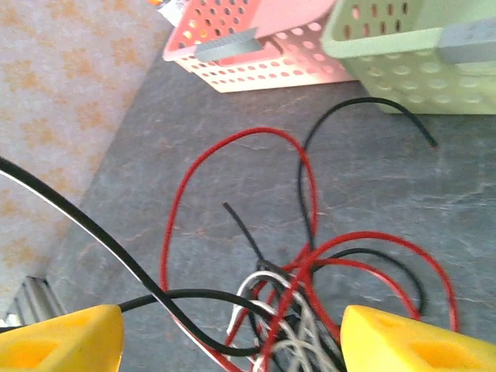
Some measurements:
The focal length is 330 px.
Q: quick depth q: does the pink basket seen at [290, 58] need to go farther from the cam or closer to the cam to get to the green basket seen at [385, 41]?
A: closer
Q: Does the green basket seen at [385, 41] lie to the right of the claw here? (yes/no)
A: yes
Q: Locate the green basket seen at [385, 41] first; is the pink basket seen at [290, 58] on its left or right side in the image?
A: left
